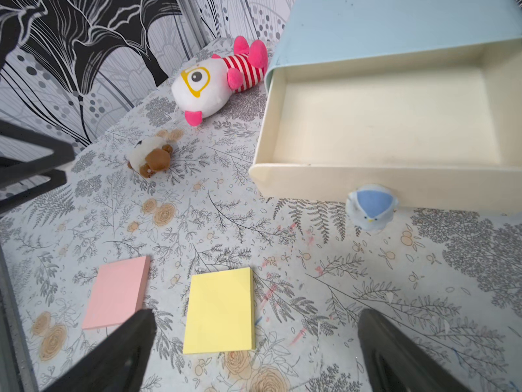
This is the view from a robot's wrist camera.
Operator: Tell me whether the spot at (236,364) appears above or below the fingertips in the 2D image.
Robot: below
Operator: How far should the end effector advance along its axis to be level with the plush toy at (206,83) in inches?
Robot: 15.0 inches
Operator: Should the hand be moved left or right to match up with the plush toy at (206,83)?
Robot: left
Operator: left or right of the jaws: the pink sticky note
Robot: left
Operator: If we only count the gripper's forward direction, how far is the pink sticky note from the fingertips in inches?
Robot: 5.8 inches
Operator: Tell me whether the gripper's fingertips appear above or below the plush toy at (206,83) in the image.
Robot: below
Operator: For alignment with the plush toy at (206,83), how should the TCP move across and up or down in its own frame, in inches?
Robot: 3.8 inches left, then 3.1 inches up
